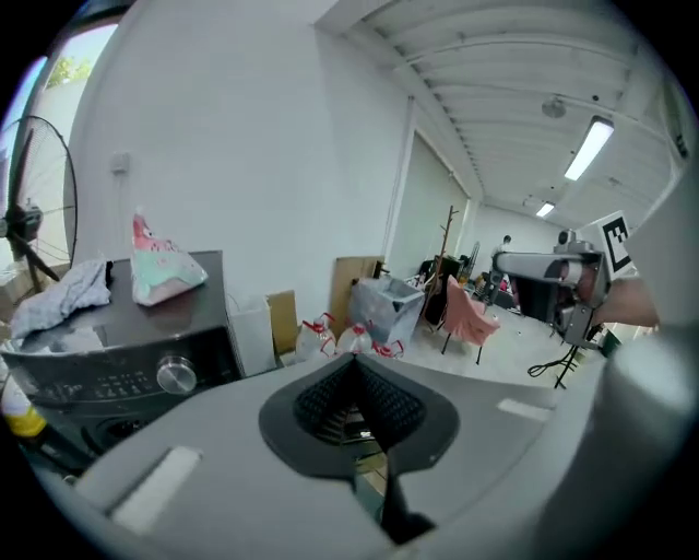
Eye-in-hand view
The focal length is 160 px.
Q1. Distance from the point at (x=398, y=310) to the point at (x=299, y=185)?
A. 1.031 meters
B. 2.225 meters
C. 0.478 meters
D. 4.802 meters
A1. A

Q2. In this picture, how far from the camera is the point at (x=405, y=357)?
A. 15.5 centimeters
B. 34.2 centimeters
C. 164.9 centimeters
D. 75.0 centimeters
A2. C

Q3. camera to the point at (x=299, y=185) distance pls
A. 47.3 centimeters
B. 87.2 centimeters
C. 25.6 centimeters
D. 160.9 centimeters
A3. B

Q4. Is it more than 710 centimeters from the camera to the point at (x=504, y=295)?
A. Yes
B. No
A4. B

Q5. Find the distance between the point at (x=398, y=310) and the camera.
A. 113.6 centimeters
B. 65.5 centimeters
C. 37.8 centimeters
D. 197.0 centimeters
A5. A

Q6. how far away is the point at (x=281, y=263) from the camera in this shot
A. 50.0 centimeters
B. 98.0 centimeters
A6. B

